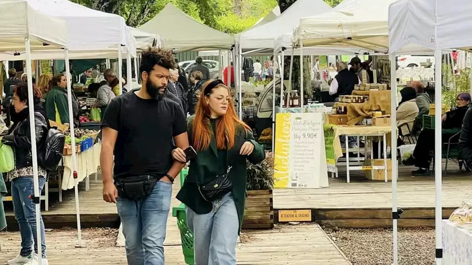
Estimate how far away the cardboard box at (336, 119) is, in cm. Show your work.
Edges: (325, 120), (347, 120)
Real size ≈ 38.1 cm
Size in the image = 347 − 325 = 22 px
Focal length ≈ 790 px
Distance from the camera = focal length × real size ÷ size in the image = 790 × 38.1 ÷ 22 = 1368.1 cm
